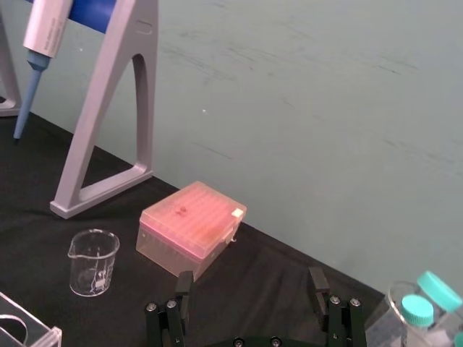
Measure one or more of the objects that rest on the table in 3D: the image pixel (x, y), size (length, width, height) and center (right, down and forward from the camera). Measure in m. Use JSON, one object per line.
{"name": "glass beaker", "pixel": [92, 252], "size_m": [0.037, 0.037, 0.051], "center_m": [-0.127, 0.083, 0.259]}

